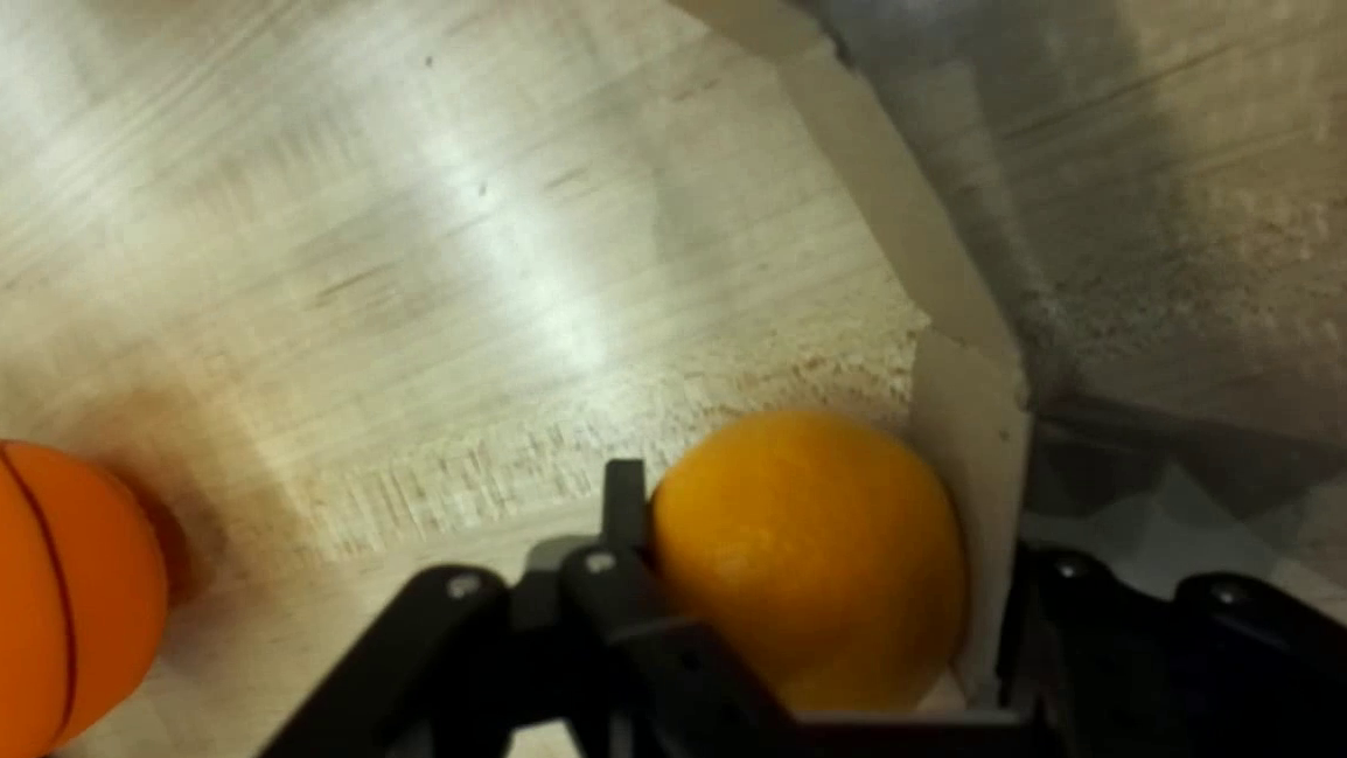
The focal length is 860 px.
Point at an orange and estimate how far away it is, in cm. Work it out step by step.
Pixel: (807, 529)
Opposite edges: (704, 441), (945, 667)
Apparent size = √((945 - 704)² + (667 - 441)²) = 330 px
Actual size ≈ 5.1 cm
Distance from the camera = focal length · actual size / apparent size = 860 · 5.1 / 330 = 13.3 cm
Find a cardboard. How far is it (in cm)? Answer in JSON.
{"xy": [968, 410], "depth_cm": 13.6}
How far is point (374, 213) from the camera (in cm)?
19.7
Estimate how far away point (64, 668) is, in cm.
21.1
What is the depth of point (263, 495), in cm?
24.3
